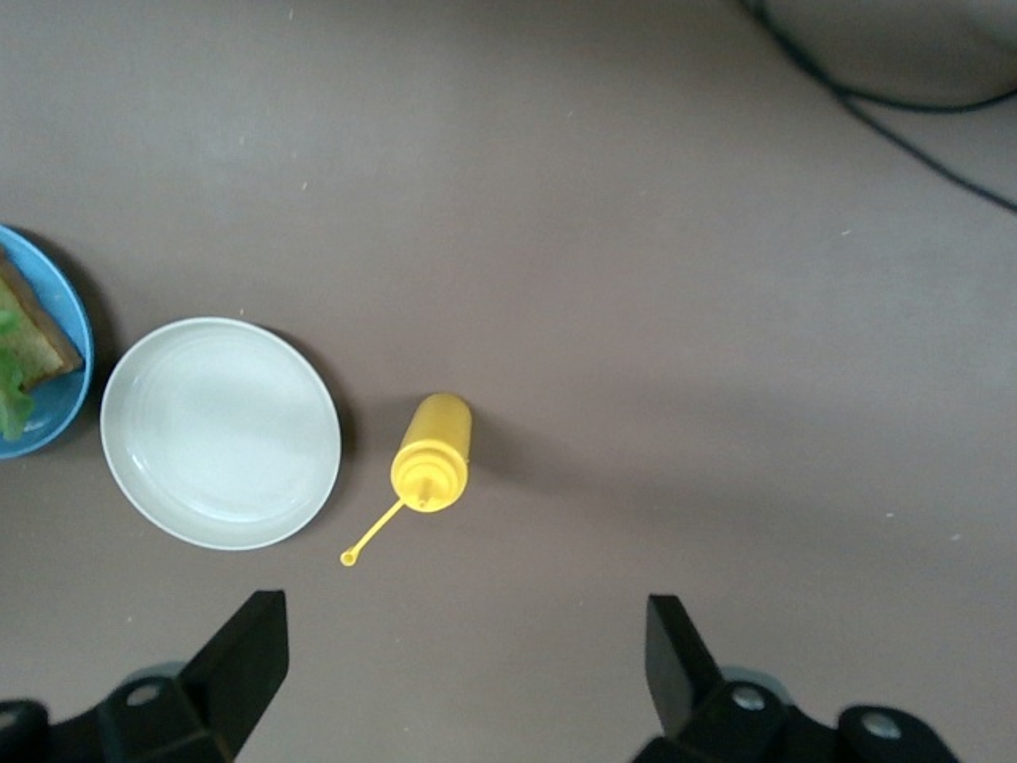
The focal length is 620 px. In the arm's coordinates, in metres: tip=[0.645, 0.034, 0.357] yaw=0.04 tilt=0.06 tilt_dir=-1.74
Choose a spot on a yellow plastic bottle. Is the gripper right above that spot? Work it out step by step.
Yellow plastic bottle: at (433, 460)
Going straight down, the gripper lands at: (500, 379)
Error right in the picture ≈ -0.039 m
Error up in the picture ≈ -0.024 m
Picture right, in the arm's axes = (cos(yaw), sin(yaw)) = (cos(0.04), sin(0.04)) = (0.999, 0.040)
Picture up, in the arm's axes = (-sin(yaw), cos(yaw)) = (-0.040, 0.999)
Move = error right × picture right + error up × picture up = -0.039 × (0.999, 0.040) + (-0.024) × (-0.040, 0.999) = (-0.038, -0.026) m
Target = tip + move = (0.645, 0.034) + (-0.038, -0.026) = (0.607, 0.008) m
Length of the move = √((-0.038)² + (-0.026)²) = 0.046 m
Lined up (within 0.02 m)? 0.046 ≥ 0.02, so no
